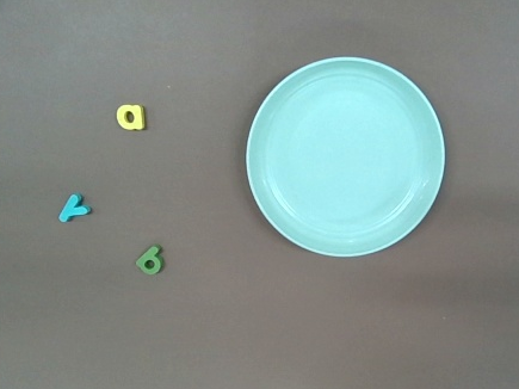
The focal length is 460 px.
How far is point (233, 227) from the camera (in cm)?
50.8
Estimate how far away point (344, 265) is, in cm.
52.2
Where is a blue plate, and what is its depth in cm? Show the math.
Pixel: (345, 150)
Edge pixels: (346, 57), (346, 255)
Size in the image = 255 - 57 = 198 px
Actual size ~ 19.8 cm
Depth = focal length * actual size / size in the image = 460 * 19.8 / 198 = 46.0 cm
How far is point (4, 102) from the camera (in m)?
0.47
